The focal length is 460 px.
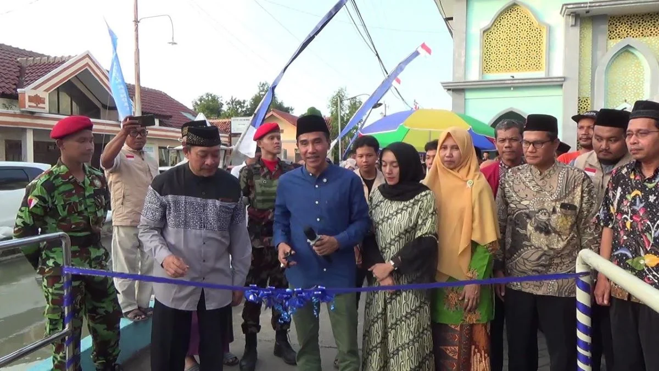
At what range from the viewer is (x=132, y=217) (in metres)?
4.23

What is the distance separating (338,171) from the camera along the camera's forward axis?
9.27ft

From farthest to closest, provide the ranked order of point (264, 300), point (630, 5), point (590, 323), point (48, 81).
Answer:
point (48, 81)
point (630, 5)
point (264, 300)
point (590, 323)

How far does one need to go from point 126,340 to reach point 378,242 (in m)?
2.28

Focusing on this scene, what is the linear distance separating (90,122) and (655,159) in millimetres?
3202

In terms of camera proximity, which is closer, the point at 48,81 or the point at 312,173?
the point at 312,173

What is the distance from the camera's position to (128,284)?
13.4ft

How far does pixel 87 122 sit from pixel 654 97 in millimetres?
10117

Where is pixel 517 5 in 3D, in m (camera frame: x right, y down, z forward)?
(4.20, -4.01, 10.26)

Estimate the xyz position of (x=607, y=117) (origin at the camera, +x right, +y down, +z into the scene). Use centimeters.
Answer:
(181, -44, 299)

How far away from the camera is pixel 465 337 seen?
8.80ft

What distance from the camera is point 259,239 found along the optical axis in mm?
3611

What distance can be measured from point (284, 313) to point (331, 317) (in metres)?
0.36

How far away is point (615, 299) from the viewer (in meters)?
2.39

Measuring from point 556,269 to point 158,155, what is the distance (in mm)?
18907

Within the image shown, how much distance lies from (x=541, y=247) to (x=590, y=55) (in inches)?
350

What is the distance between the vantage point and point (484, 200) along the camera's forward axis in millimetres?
2625

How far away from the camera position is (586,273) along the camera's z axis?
2.12 metres

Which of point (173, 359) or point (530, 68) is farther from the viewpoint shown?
point (530, 68)

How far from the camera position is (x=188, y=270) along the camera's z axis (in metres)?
2.61

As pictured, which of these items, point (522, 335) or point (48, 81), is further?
point (48, 81)

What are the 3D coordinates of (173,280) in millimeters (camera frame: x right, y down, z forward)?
(-844, 513, 2480)

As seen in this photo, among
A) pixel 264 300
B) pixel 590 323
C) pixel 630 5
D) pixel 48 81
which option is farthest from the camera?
pixel 48 81
